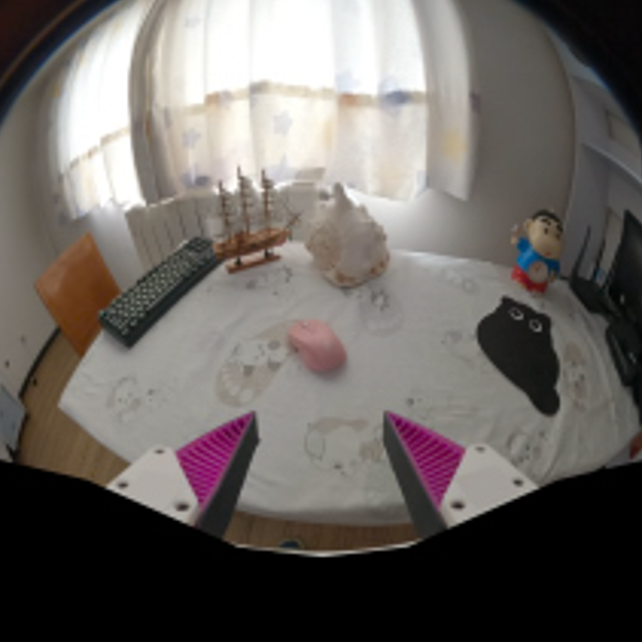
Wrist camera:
**Question:** In this image, which is closer: pixel 196,251 or pixel 187,451?
**Answer:** pixel 187,451

**Question:** Calculate the distance from pixel 196,251 to pixel 156,251. [centimeters] Leave out the unit.
**Answer:** 54.3

**Question:** From pixel 403,223, how far is pixel 330,448? [centimeters] Leave out the unit.
**Answer:** 75.7

**Question:** Depth reading at pixel 330,448? [centimeters] Leave out the unit.
**Answer:** 31.0

**Question:** For this image, determine the depth of pixel 403,223. [centimeters] Leave out the unit.
**Answer:** 82.4

**Question:** What's the distance from my viewpoint to pixel 171,308? [centimeters] Leave out the unit.
**Answer:** 49.9

**Question:** Seen from the camera, which is farther off, pixel 156,251 or pixel 263,129?
**Answer:** pixel 156,251

**Question:** What's the straight distance from pixel 171,308 over to pixel 263,129? [centimeters] Leave out the unit.
**Answer:** 55.3

